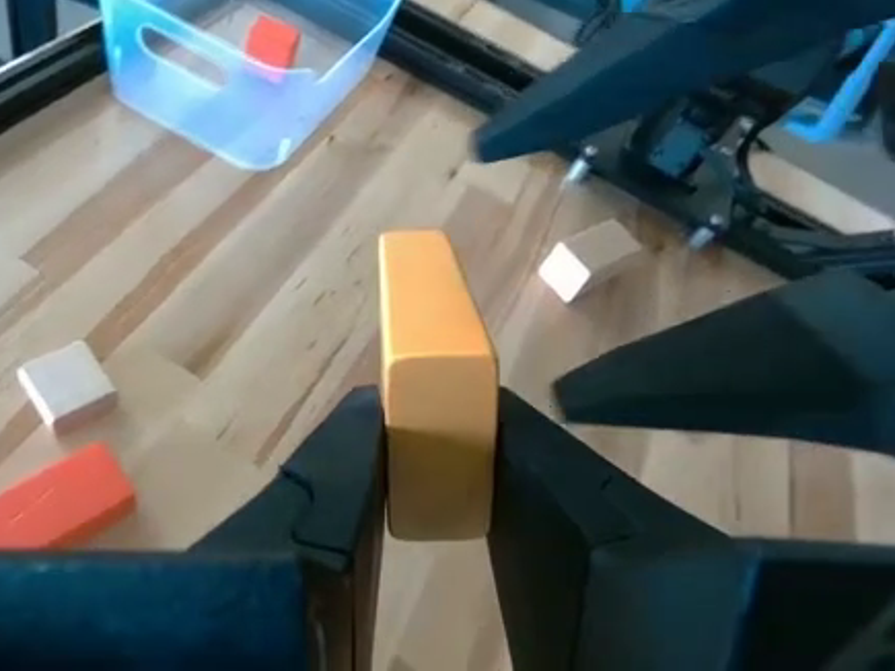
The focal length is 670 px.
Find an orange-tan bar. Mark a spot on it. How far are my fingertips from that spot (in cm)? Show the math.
Where the fingertips would meet: pixel (434, 423), depth ≈ 11.0 cm
Orange-tan bar: pixel (435, 373), depth ≈ 8.8 cm
Ahead = object depth - fingertip depth = 8.8 - 11.0 = -2.2 cm
Right of the fingertips ≈ -0.2 cm
Down from the fingertips ≈ -1.0 cm
Straight-line distance = √(ahead² + right² + down²) = √((-2.2)² + (-0.2)² + (-1.0)²) = 2.4 cm
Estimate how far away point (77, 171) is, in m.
0.379
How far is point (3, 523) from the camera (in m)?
0.247
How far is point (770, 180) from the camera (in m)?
0.553
